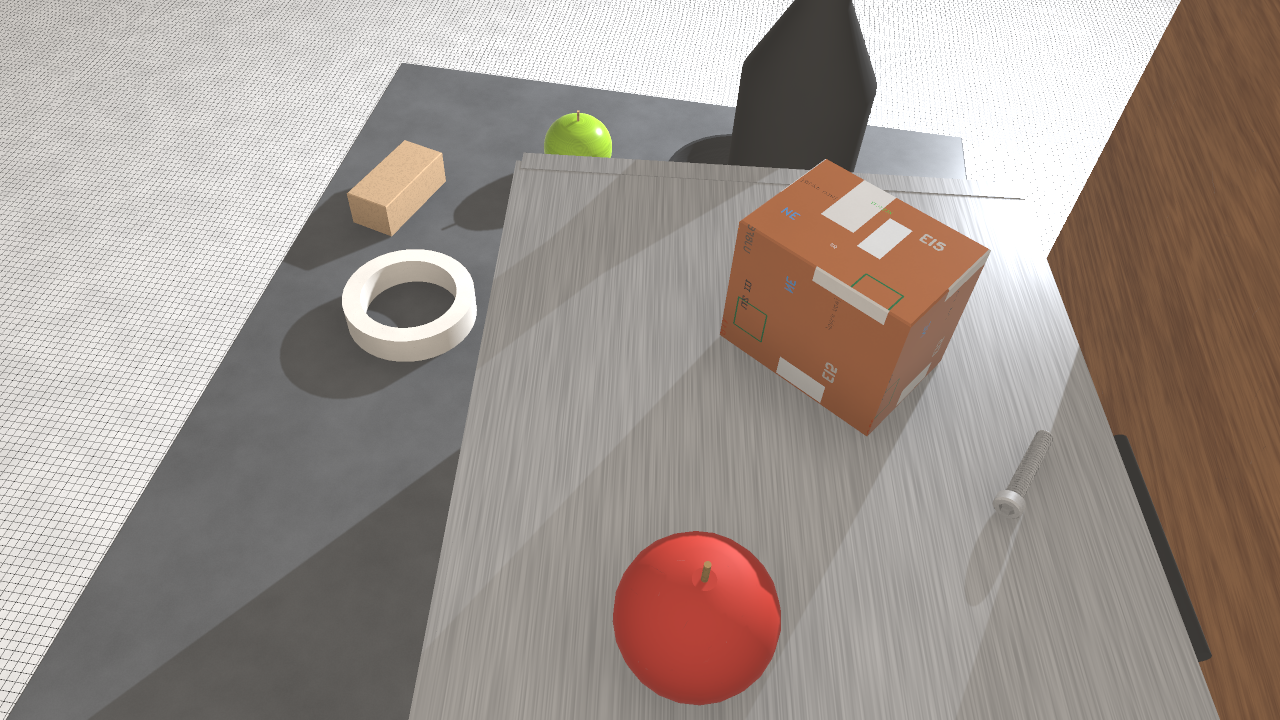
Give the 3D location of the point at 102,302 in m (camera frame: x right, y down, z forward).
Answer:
(-0.954, -0.102, 1.641)

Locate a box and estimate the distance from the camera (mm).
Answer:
(847, 292), 378 mm

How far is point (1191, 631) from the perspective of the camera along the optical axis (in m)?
0.426

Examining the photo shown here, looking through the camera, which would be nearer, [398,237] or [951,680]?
[951,680]

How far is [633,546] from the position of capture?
1.239ft

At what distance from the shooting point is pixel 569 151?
0.842 m

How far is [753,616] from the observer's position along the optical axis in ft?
1.007

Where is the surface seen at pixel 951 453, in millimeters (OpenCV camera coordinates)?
(140, 42, 417)

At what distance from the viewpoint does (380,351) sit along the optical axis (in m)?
0.722

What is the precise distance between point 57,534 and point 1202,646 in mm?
1441

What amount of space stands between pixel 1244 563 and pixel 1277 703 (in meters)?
0.093

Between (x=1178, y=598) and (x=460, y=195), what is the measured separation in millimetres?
656

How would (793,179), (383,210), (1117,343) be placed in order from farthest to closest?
(1117,343), (383,210), (793,179)

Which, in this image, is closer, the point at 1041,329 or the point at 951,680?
the point at 951,680

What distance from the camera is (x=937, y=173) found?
3.026 ft

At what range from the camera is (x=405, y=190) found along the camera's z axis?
814 millimetres

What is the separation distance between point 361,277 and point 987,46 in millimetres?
2104

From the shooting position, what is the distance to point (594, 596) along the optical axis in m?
0.362
